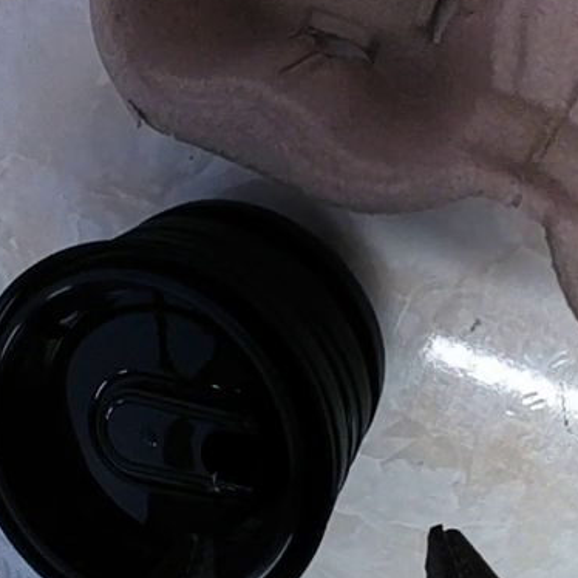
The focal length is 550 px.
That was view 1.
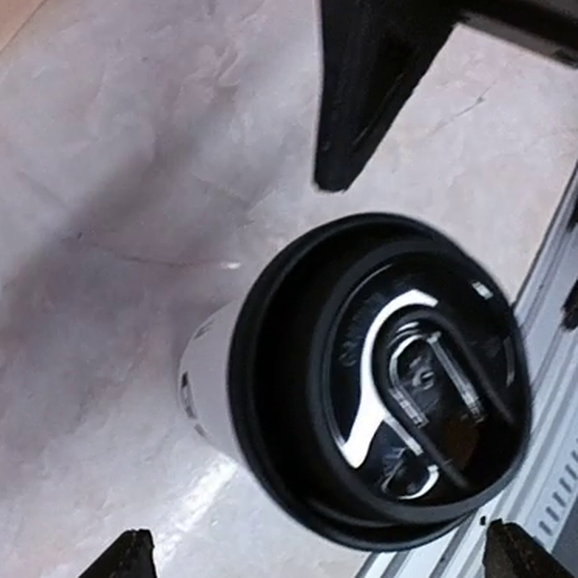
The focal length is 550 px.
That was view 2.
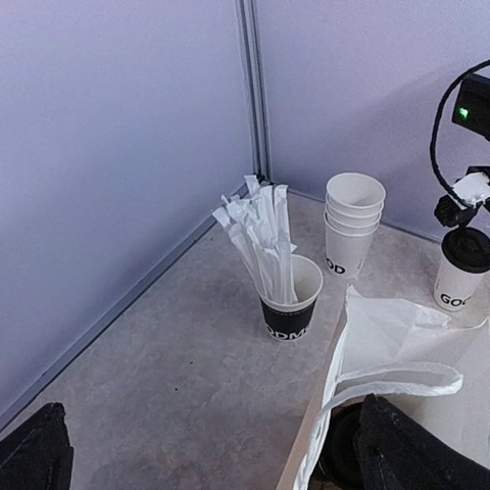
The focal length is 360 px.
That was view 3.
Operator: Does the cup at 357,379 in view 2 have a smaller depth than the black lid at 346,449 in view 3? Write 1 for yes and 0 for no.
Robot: 1
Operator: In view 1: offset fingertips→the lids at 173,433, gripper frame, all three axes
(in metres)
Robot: left 0.033, up 0.005 and forward 0.030
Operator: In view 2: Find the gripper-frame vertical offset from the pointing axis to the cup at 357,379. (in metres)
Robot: up 0.017
